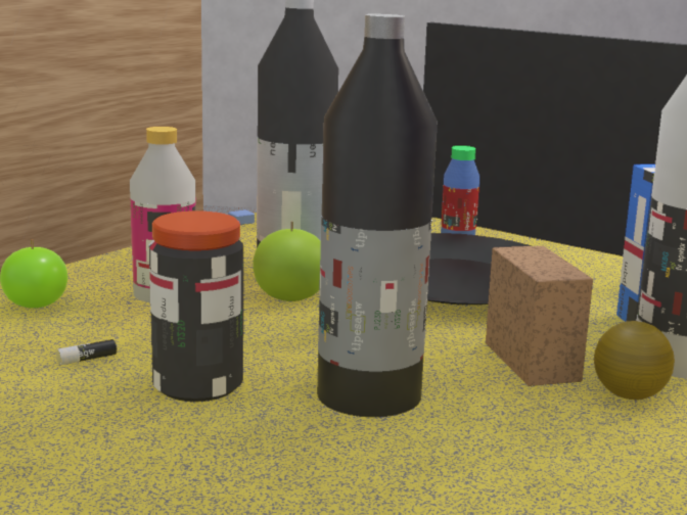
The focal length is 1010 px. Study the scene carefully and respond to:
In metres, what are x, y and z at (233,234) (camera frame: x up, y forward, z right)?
(0.018, 0.805, -0.087)

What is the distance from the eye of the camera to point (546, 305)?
2.806ft

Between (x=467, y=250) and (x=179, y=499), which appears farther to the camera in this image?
(x=467, y=250)

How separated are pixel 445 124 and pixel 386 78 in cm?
99.0

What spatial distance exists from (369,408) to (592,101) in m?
0.910

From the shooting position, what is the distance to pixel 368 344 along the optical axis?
79.1 cm

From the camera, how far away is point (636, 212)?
3.300 feet

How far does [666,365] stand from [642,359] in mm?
23

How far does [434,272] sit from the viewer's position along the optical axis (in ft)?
3.830

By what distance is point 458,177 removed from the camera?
4.213 ft

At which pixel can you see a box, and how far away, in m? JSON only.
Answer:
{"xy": [538, 315], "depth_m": 0.856}

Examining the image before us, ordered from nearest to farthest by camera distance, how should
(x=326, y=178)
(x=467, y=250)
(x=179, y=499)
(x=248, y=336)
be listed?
(x=179, y=499) → (x=326, y=178) → (x=248, y=336) → (x=467, y=250)

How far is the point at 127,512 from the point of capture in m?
0.667

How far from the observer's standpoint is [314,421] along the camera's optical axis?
0.800 meters

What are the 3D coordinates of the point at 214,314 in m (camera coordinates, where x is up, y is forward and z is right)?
(-0.045, 0.805, -0.102)

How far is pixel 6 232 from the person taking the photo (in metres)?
1.402

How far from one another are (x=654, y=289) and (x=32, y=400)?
542mm
